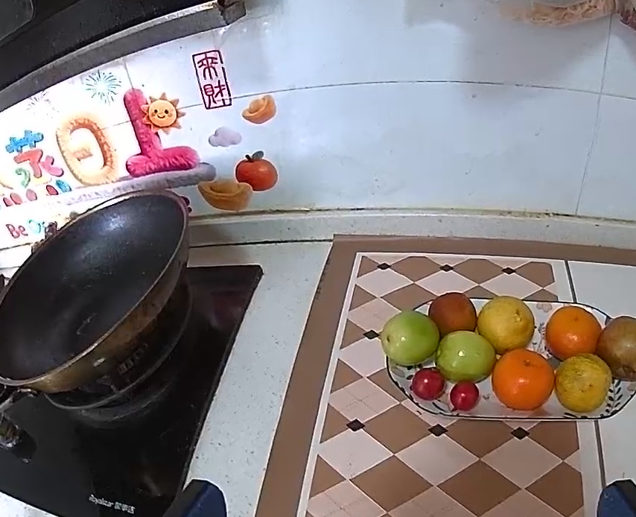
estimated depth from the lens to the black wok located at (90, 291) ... 0.598 m.
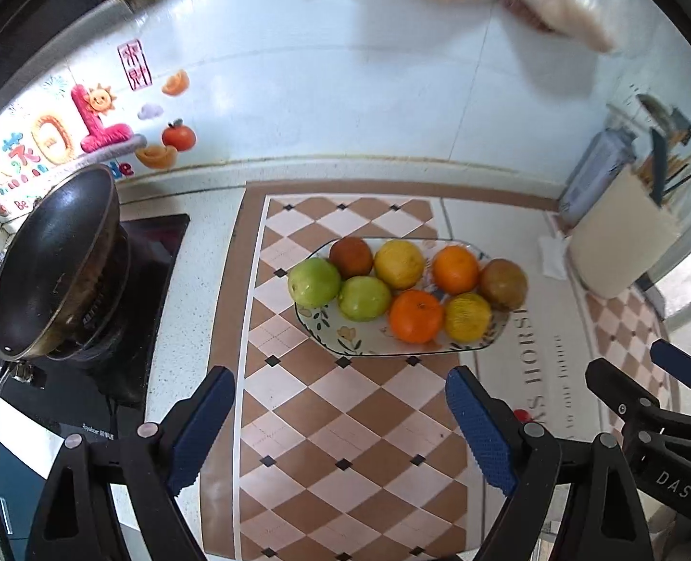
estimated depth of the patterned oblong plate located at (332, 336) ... 0.335 m.
